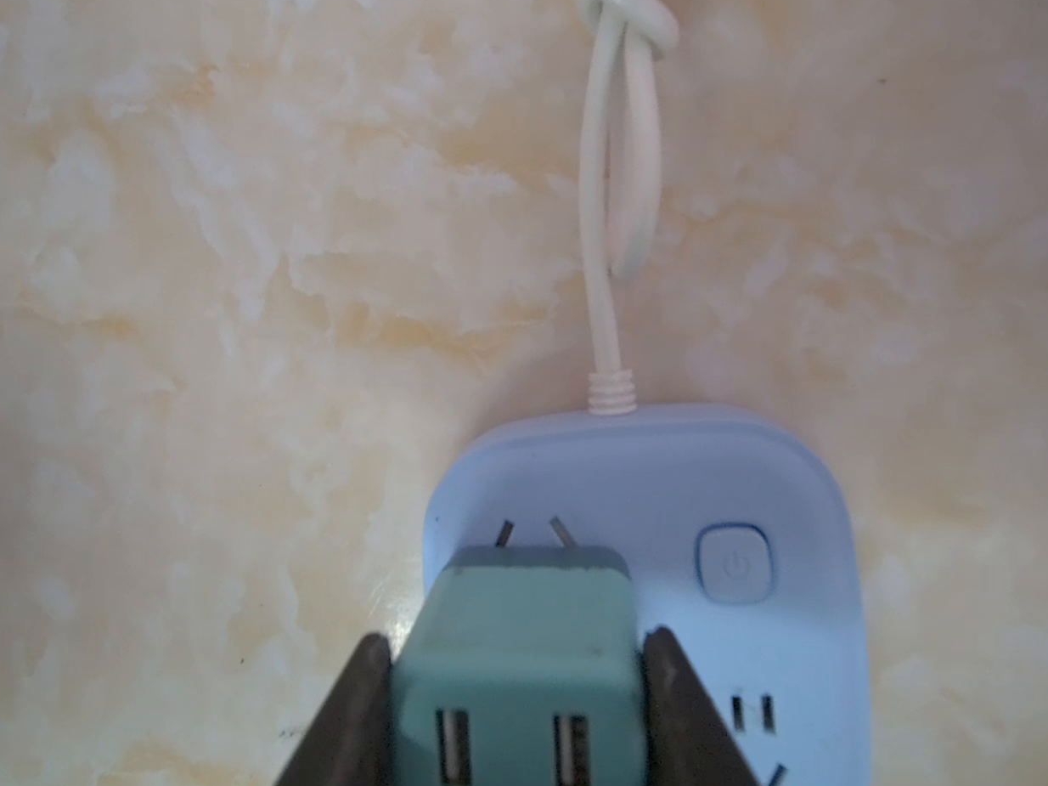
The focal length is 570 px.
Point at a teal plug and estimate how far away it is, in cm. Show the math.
Location: (519, 714)
Edges: (391, 692), (643, 692)
Span in the image = 643 - 391 = 252 px
True span ≈ 3.7 cm
Depth = focal length × true span / span in the image = 570 × 3.7 / 252 = 8.4 cm
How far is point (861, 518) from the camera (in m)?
0.149
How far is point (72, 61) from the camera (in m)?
0.175
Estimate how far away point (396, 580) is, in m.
0.168
